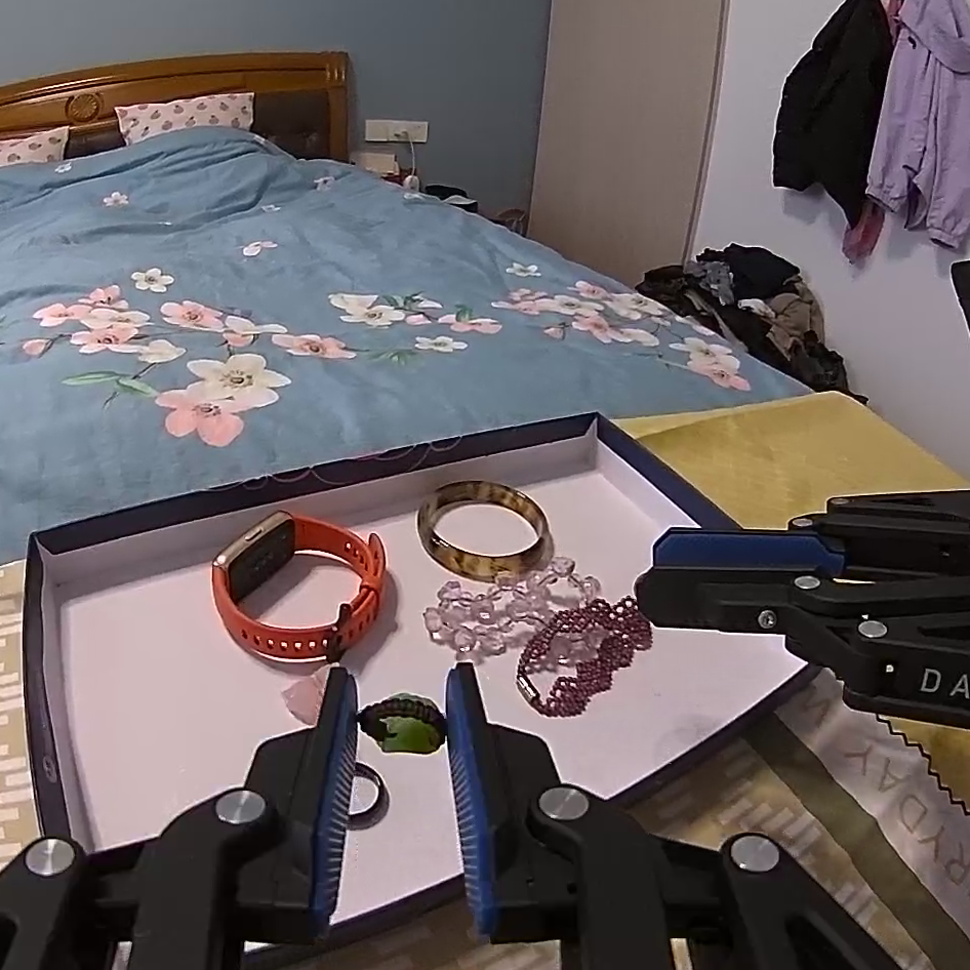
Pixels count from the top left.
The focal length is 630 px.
1. To drag the orange watch away from the centre of the photo, which way should it be pulled, right or left?
left
2. To tow the orange watch closer to the centre of the photo, which side of it should the rope be tied to, right or left?
right
